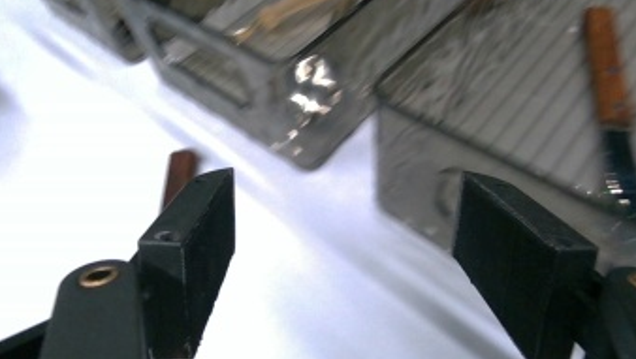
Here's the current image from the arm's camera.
point (87,124) camera range (m) ... 0.272
point (328,217) camera depth (m) ... 0.208
range to point (439,205) (m) ... 0.164
